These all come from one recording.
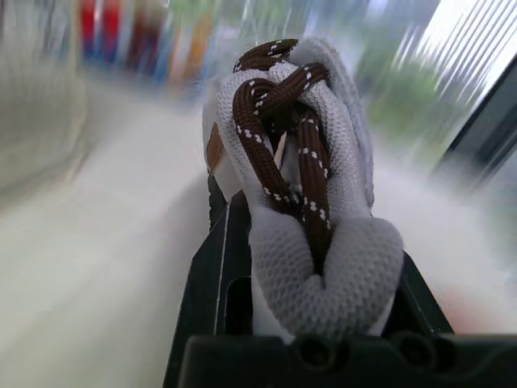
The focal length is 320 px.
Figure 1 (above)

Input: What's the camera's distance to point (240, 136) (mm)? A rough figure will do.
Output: Around 67 mm.
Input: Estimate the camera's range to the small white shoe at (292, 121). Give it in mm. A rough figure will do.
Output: I'd say 74 mm.
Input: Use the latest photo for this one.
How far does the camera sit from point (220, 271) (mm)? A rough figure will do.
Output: 61 mm from the camera.
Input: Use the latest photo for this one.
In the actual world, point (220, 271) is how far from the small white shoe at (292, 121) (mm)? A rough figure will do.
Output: 38 mm
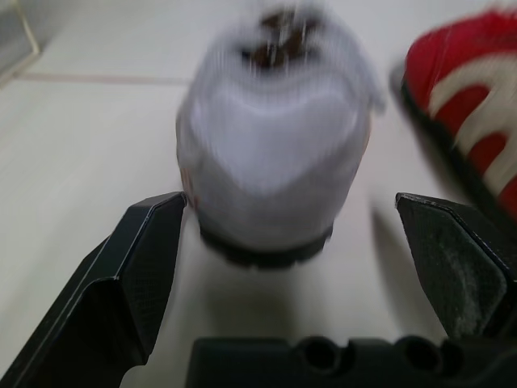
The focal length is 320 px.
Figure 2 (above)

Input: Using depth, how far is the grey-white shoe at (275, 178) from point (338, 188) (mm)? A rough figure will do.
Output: Around 20 mm.
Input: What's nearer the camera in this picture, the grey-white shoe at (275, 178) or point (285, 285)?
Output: The grey-white shoe at (275, 178) is closer to the camera.
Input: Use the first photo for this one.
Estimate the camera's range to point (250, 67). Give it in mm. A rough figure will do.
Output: Approximately 85 mm.
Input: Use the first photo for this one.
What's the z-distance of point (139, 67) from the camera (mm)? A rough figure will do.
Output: It's about 363 mm away.
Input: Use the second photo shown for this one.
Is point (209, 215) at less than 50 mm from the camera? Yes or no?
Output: No
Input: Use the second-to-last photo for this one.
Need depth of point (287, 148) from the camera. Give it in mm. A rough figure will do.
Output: 73 mm.
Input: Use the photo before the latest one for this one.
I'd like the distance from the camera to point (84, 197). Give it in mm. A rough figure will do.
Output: It's roughly 195 mm from the lens.
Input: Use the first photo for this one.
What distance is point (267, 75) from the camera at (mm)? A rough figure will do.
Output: Roughly 77 mm.
